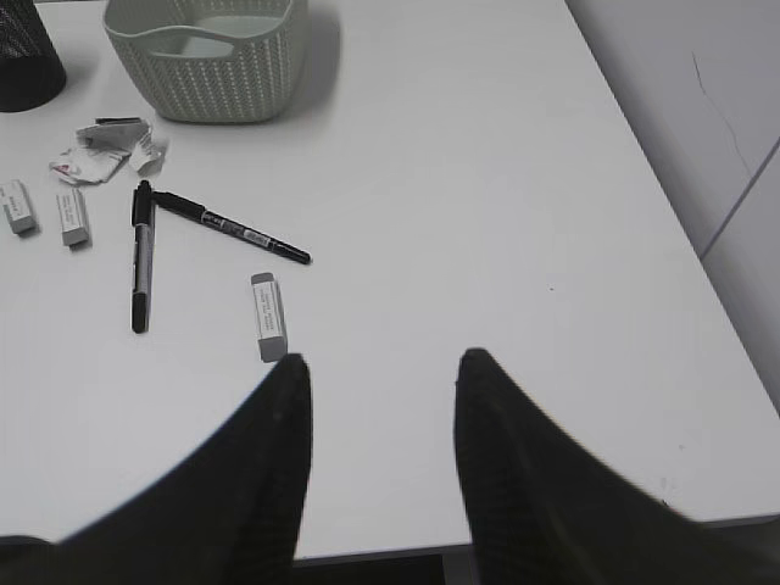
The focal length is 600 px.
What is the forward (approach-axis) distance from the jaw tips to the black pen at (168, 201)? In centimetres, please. 34.9 cm
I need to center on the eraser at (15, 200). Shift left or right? Left
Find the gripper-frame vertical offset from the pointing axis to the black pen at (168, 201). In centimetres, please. 7.0 cm down
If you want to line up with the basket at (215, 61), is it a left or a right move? Left
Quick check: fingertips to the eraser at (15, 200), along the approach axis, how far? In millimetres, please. 347 mm
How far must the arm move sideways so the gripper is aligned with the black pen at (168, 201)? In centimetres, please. 16.2 cm left
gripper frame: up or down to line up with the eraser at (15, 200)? Down
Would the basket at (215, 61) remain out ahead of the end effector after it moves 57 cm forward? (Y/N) N
